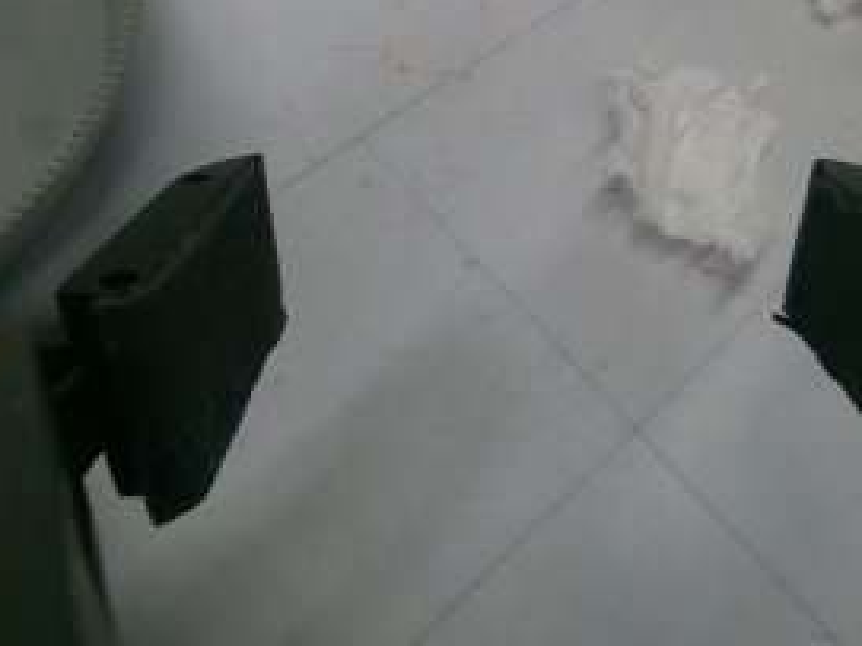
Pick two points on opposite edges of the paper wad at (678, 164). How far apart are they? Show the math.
True span ≈ 3.7 cm
Edges: (607, 159), (759, 170)
Span in pixels = √((759 − 607)² + (170 − 159)²) = 152 px
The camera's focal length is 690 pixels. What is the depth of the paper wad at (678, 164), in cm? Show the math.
Depth = focal length × true span ÷ span in pixels = 690 × 3.7 ÷ 152 = 16.8 cm
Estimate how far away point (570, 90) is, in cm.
17.5
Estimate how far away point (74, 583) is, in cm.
4.8
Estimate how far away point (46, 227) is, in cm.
14.8
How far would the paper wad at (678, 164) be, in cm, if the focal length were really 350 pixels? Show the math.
Depth = focal length × true span ÷ span in pixels = 350 × 3.7 ÷ 152 = 8.5 cm
